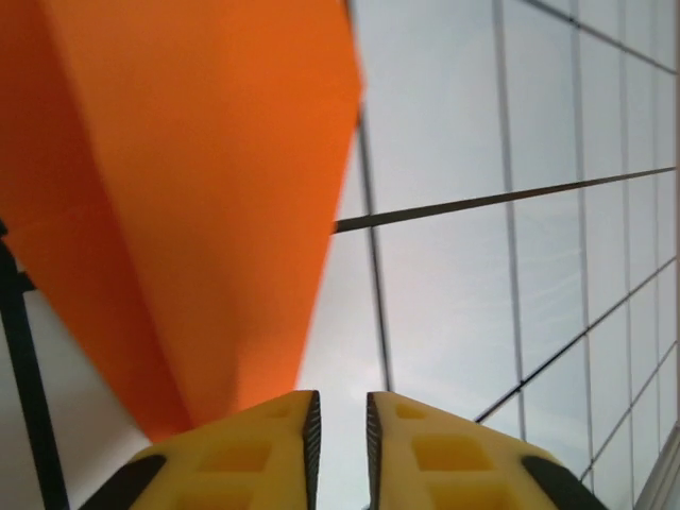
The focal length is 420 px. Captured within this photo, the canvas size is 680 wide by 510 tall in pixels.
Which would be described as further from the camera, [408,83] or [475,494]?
[408,83]

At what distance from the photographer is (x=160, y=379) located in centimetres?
9.8

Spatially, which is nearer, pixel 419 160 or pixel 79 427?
pixel 79 427

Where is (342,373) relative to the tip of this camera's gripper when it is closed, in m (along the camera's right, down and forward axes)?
(0.000, 0.004, 0.043)

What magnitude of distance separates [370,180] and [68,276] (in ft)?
0.305

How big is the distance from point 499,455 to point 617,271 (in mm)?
335

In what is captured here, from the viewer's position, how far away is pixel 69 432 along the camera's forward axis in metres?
0.086

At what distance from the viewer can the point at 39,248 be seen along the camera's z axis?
0.082m

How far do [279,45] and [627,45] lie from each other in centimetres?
34.9

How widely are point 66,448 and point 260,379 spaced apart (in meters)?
0.047

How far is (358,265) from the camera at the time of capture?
0.141 metres

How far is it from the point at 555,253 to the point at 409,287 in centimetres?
13.7

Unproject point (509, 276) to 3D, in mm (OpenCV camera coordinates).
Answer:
(86, 10, 211)

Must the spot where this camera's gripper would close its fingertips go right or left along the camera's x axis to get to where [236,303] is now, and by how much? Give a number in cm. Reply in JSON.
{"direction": "left", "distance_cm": 2.8}

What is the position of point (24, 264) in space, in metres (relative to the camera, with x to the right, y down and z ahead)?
(-0.061, 0.001, 0.081)

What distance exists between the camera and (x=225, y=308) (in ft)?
0.357

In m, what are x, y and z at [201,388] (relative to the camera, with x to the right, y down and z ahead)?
(-0.034, 0.033, 0.105)

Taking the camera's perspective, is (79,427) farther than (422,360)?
No

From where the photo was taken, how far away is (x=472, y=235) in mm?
187

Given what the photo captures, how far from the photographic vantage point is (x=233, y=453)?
0.071 m

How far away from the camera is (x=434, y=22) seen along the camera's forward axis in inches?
6.49

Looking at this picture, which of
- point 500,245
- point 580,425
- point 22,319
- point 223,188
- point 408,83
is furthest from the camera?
point 580,425

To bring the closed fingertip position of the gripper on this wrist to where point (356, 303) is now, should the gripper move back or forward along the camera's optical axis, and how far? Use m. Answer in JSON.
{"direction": "forward", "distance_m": 0.047}

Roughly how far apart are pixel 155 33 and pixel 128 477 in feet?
0.299

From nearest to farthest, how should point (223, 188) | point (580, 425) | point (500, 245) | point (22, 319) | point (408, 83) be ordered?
point (22, 319), point (223, 188), point (408, 83), point (500, 245), point (580, 425)

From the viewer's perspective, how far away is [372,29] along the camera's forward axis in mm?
142

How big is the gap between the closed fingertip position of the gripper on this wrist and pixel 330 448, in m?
0.049
